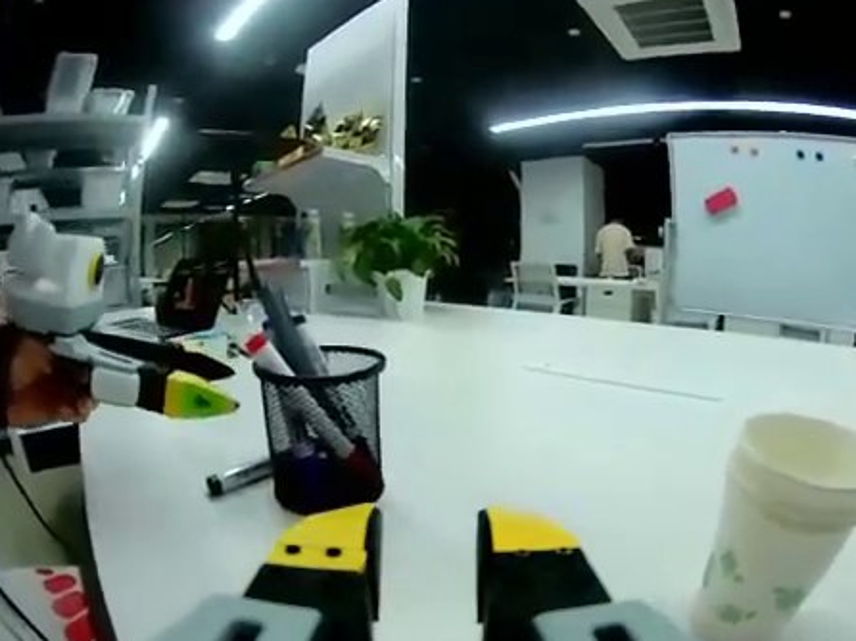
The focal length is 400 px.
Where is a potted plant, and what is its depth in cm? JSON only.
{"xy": [392, 252], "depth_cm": 108.5}
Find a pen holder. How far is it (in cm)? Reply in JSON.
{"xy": [323, 419], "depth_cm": 22.7}
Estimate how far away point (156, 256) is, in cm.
551.2
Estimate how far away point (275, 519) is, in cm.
22.6
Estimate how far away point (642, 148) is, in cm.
501.2
